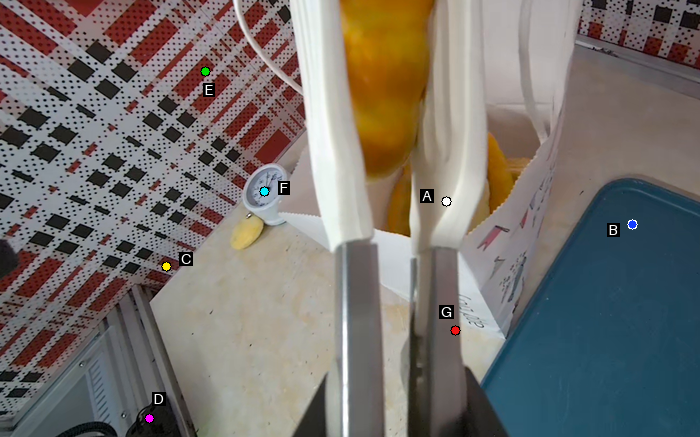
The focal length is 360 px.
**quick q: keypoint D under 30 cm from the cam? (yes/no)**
no

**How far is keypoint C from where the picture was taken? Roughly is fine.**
73 cm

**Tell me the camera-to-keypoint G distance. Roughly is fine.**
7 cm

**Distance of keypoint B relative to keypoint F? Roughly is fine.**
49 cm

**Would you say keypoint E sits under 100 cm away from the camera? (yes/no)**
yes

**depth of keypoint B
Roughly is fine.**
34 cm

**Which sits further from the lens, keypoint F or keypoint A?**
keypoint F

